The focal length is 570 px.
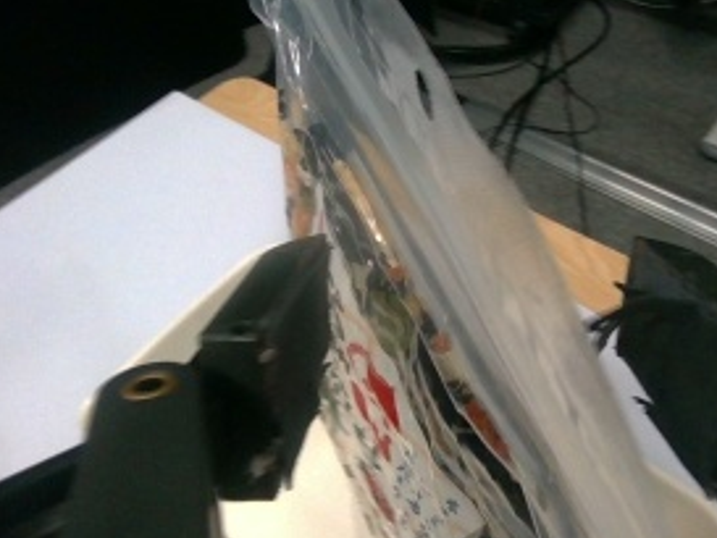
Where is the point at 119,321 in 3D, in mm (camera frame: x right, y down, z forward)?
(-154, 34, 391)

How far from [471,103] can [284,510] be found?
131.4cm

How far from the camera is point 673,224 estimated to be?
112.8cm

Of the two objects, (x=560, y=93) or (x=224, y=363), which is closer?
(x=224, y=363)

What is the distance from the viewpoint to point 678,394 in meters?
0.080

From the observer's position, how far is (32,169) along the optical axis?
1.334m

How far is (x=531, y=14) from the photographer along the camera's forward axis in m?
1.468

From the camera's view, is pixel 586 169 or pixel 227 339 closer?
pixel 227 339

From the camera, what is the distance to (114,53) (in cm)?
131.3

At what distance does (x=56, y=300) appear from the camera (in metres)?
0.410

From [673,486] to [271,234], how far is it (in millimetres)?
300

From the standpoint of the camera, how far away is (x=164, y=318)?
1.270 feet

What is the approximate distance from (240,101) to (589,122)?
106.8cm

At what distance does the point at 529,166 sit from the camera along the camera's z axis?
50.79 inches

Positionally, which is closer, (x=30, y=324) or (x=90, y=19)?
(x=30, y=324)

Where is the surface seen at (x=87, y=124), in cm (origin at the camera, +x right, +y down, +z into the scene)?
(-61.3, -33.2, 136.4)

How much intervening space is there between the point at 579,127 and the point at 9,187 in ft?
4.278

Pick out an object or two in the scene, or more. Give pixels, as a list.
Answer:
- bag (390, 137)
